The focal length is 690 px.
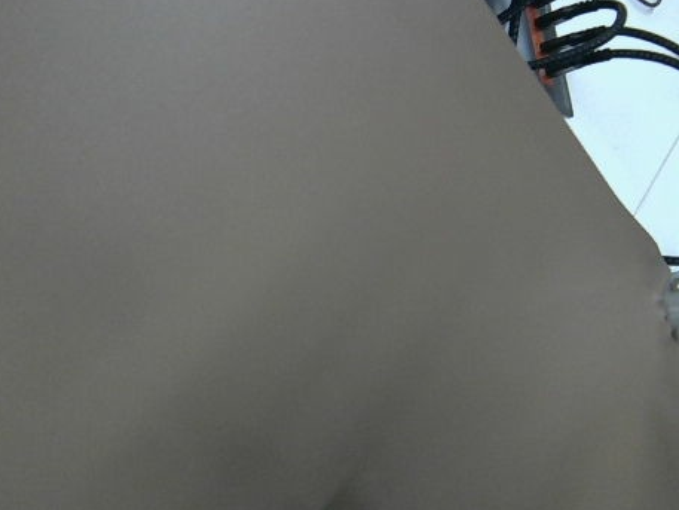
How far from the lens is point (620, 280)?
362 mm

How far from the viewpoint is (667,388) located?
0.370 metres

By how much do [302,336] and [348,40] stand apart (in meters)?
0.122

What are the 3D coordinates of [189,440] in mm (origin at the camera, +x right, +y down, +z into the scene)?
(-49, 60, 226)

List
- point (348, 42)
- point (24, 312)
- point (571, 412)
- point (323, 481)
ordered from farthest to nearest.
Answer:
point (571, 412) > point (348, 42) > point (323, 481) > point (24, 312)

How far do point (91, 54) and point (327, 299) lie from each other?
4.67 inches

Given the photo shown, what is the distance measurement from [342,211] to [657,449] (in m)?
0.219

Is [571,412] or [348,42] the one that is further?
[571,412]

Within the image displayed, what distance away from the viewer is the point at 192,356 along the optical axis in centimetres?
23.1

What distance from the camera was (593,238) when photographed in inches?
13.94

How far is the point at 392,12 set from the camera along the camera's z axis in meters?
0.296

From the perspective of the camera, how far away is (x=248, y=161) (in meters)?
0.251

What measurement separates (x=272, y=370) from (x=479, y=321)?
10.3cm

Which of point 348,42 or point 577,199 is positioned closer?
point 348,42

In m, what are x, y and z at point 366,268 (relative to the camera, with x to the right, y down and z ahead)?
(0.011, 0.005, 0.275)

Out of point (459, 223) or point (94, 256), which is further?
point (459, 223)

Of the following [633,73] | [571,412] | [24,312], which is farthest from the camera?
[633,73]

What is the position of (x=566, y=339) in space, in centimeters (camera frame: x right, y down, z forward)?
(11.0, 4.1, 33.3)

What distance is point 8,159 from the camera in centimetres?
20.7

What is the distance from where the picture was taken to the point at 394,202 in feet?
0.938

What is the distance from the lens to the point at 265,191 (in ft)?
0.832

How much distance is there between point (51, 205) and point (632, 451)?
0.294 metres
